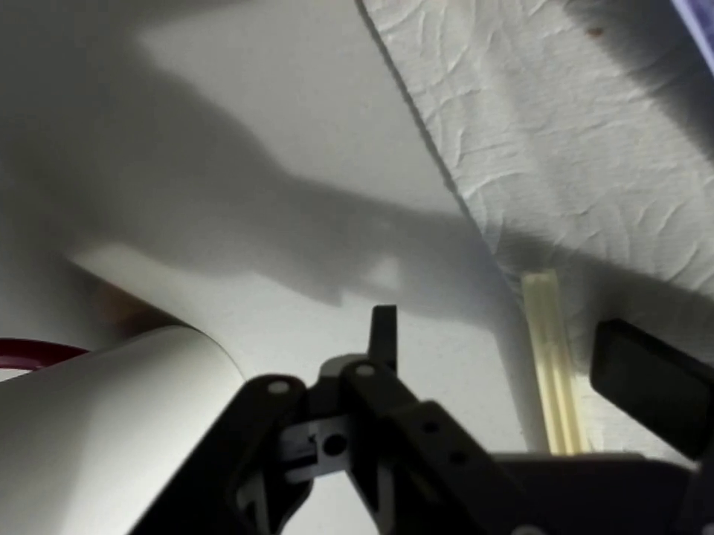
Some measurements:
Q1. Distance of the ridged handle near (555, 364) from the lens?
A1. 0.163 metres

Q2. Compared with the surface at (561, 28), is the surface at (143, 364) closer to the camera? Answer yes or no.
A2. no

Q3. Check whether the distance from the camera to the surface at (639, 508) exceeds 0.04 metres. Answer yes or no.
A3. yes

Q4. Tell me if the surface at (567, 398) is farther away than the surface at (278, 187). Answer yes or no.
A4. no

